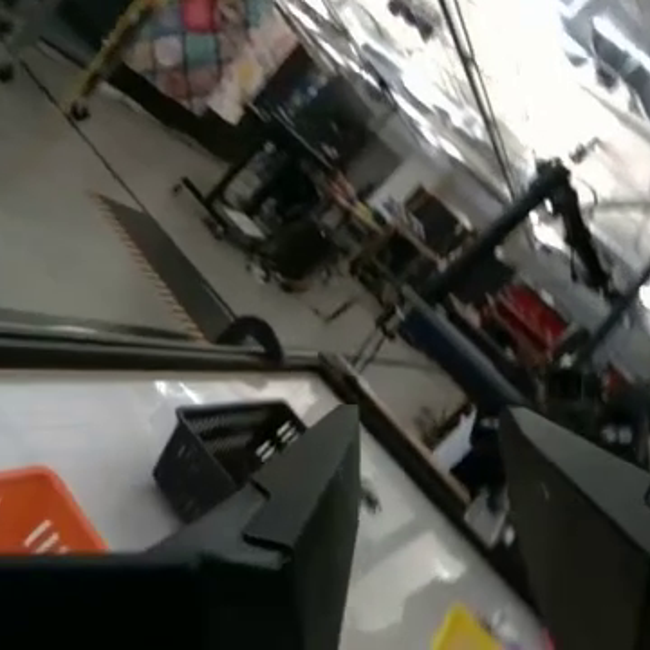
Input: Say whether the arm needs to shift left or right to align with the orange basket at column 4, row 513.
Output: That's left.
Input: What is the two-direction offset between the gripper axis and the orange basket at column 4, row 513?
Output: The gripper should go 16.4 centimeters left and 9.6 centimeters down.
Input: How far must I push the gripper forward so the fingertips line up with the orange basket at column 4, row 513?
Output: 10.0 centimeters along the approach axis.
